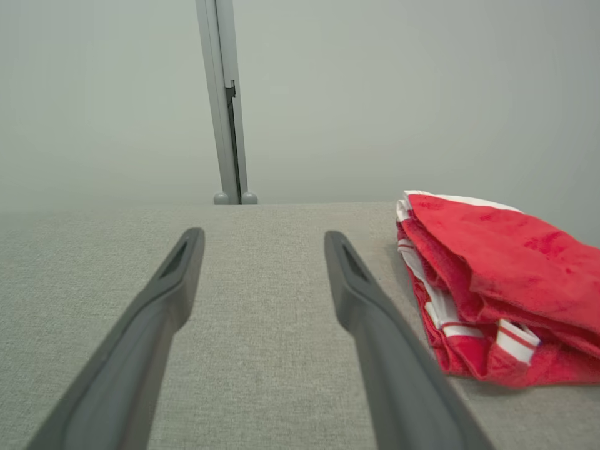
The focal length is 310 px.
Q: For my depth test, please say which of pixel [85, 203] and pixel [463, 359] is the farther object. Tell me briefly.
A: Pixel [85, 203] sits farther back.
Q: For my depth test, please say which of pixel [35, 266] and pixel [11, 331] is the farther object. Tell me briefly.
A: Pixel [35, 266] sits farther back.
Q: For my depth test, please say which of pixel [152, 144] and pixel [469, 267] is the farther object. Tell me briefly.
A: Pixel [152, 144] sits farther back.
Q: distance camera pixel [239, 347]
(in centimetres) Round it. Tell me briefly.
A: Somewhere near 24 cm.
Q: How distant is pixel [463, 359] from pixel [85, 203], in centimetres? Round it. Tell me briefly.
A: Looks like 86 cm.
